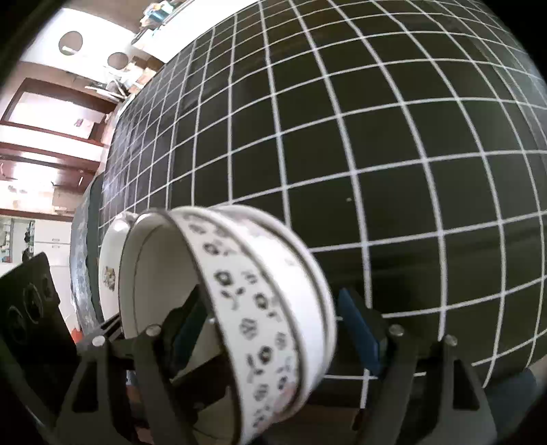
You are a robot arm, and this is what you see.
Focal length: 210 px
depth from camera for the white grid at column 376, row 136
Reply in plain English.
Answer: It's about 124 mm away.
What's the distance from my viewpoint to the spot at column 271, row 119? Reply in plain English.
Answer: The spot at column 271, row 119 sits about 167 mm away.
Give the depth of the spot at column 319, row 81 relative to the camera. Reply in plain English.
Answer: I'd say 146 mm.
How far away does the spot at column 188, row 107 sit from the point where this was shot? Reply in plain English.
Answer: Approximately 235 mm.
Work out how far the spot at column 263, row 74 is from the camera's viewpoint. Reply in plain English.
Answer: 177 mm, roughly.
